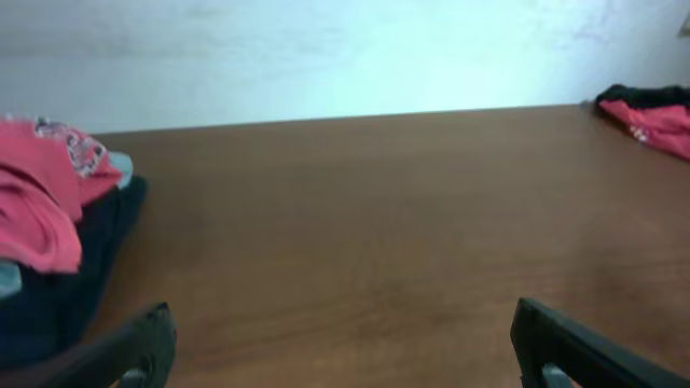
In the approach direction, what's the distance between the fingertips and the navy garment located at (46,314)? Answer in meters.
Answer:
0.108 m.
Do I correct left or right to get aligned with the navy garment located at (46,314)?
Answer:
Left.
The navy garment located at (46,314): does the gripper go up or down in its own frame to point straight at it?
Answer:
Down.
